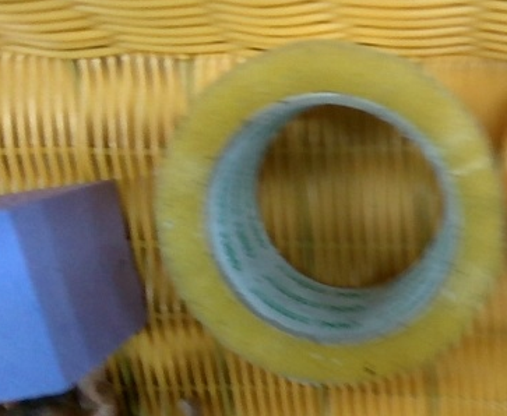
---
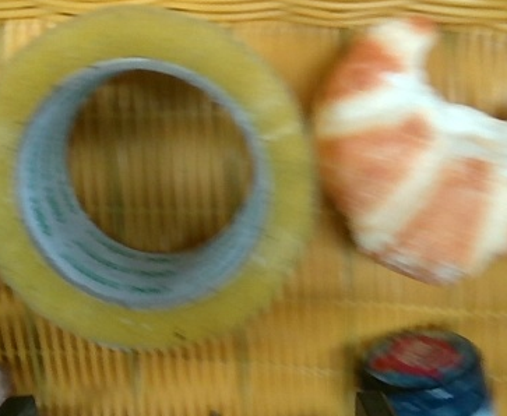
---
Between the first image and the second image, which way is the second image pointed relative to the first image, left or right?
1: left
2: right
2
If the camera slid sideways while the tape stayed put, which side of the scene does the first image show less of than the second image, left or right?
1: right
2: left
1
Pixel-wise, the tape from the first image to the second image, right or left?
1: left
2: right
1
